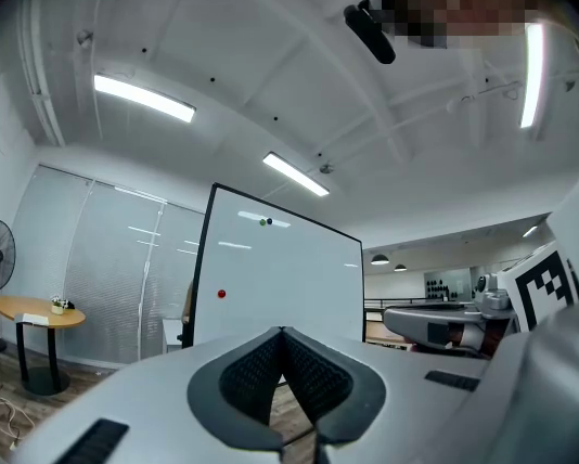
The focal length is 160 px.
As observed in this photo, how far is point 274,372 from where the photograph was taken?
0.08 meters

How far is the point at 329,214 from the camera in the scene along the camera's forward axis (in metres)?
4.07

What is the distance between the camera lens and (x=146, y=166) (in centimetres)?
193.6

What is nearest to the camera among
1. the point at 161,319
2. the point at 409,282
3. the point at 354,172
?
the point at 161,319

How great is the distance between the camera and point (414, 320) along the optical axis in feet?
0.40

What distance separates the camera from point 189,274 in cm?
205.3

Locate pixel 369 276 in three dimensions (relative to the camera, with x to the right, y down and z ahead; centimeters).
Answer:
(232.4, 128.3, 437.4)

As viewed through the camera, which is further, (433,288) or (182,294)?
(433,288)

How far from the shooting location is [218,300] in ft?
1.72

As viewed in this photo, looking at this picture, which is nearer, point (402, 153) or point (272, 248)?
point (272, 248)

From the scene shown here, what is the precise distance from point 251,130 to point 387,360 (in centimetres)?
276.6

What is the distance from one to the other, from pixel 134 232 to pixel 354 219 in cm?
412.1

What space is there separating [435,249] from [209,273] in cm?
470.8

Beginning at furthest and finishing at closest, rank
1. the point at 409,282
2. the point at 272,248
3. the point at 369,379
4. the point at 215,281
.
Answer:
the point at 409,282
the point at 272,248
the point at 215,281
the point at 369,379

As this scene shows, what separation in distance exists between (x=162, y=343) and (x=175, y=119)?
305.1 centimetres

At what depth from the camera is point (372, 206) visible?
3.42m

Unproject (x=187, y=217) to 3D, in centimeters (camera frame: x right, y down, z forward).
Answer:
(-156.5, -24.5, 226.6)

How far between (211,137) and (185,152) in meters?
0.50

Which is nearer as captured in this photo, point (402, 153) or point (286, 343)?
point (286, 343)

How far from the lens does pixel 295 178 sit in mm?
2315

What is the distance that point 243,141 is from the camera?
2.41 meters

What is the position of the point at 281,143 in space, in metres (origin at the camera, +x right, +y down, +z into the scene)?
(-0.126, -1.433, 2.496)

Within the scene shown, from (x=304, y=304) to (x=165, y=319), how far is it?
6.730ft
